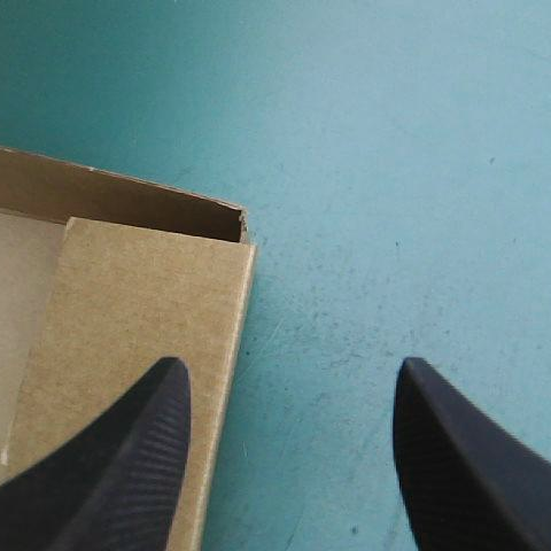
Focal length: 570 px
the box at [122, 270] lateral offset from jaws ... Left by 0.068 metres.
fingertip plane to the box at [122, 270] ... 0.110 metres.
